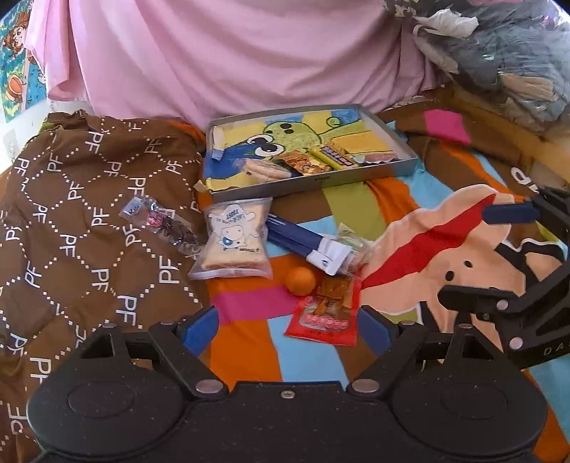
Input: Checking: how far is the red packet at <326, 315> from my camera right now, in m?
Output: Close to 0.302 metres.
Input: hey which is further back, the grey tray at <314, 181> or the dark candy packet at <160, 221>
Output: The grey tray is further.
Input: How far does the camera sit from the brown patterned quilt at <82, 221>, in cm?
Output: It's roughly 29.3 centimetres from the lens.
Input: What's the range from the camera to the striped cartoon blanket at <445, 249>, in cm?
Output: It's about 33.1 centimetres away.
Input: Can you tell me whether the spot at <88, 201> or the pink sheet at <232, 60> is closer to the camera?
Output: Going with the spot at <88, 201>.
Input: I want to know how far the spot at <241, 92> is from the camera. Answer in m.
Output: Approximately 0.493 metres.
